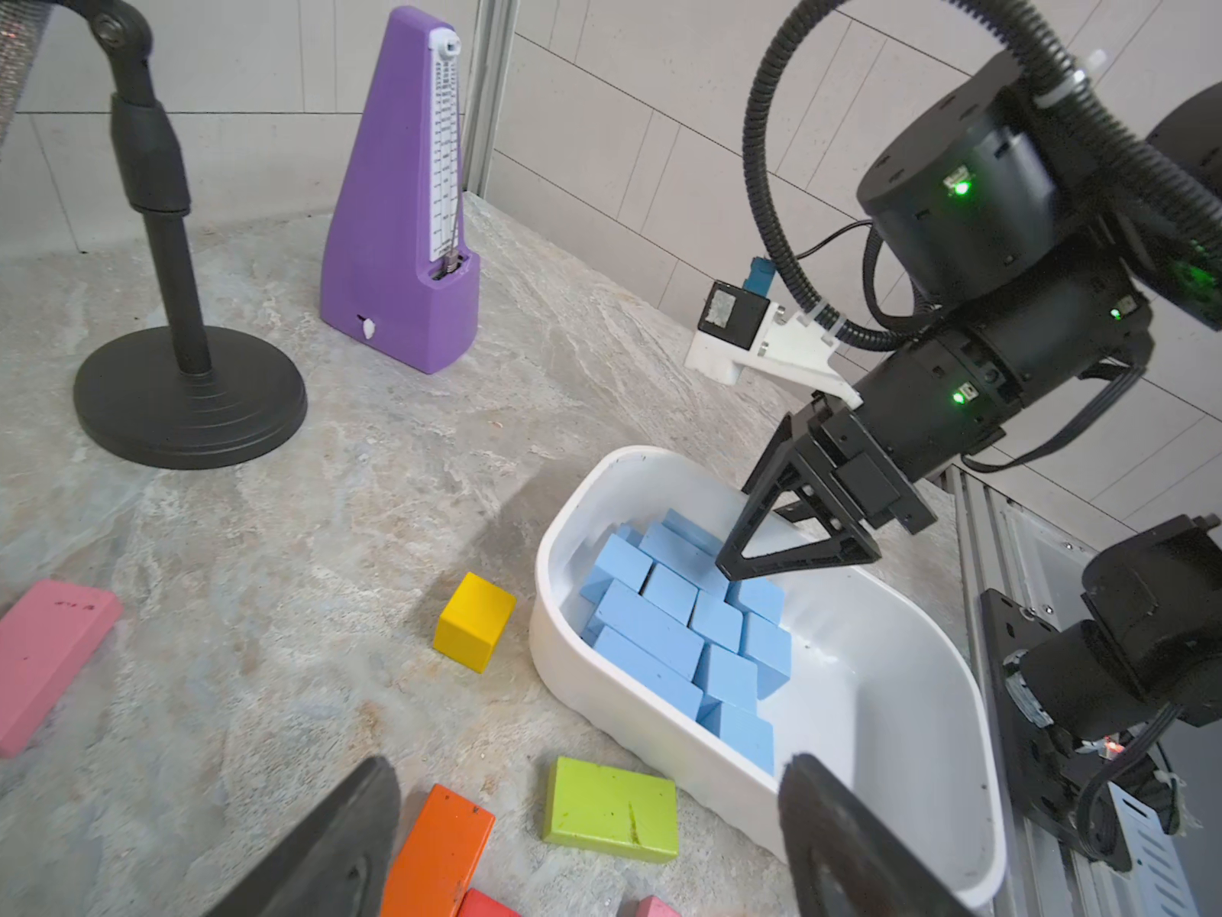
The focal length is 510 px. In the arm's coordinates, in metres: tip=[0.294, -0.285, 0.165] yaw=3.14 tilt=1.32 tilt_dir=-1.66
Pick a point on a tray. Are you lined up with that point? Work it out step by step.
Tray: pixel (913, 716)
Where the gripper would land, going straight down: below the picture
Gap right in the picture ~ 0.234 m
Gap up in the picture ~ 0.096 m
Picture right, in the arm's axes = (cos(yaw), sin(yaw)) = (cos(3.14), sin(3.14)) = (-1.000, 0.002)
Picture up, in the arm's axes = (-sin(yaw), cos(yaw)) = (-0.002, -1.000)
Move = gap right * picture right + gap up * picture up = 0.234 * (-1.000, 0.002) + 0.096 * (-0.002, -1.000) = (-0.234, -0.096) m
New position = tip + move = (0.294, -0.285) + (-0.234, -0.096) = (0.060, -0.381) m
Distance to move = sqrt((-0.234)**2 + (-0.096)**2) = 0.253 m
Lined up (within 0.02 m)? 0.253 >= 0.02, so no
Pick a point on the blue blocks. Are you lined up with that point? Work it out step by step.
Blue blocks: pixel (680, 628)
Where the gripper would land, going straight down: below the picture
Gap right in the picture ~ 0.090 m
Gap up in the picture ~ 0.121 m
Picture right, in the arm's axes = (cos(yaw), sin(yaw)) = (cos(3.14), sin(3.14)) = (-1.000, 0.002)
Picture up, in the arm's axes = (-sin(yaw), cos(yaw)) = (-0.002, -1.000)
Move = gap right * picture right + gap up * picture up = 0.090 * (-1.000, 0.002) + 0.121 * (-0.002, -1.000) = (-0.090, -0.121) m
New position = tip + move = (0.294, -0.285) + (-0.090, -0.121) = (0.204, -0.406) m
Distance to move = sqrt((-0.090)**2 + (-0.121)**2) = 0.151 m
Lined up (within 0.02 m)? 0.151 >= 0.02, so no
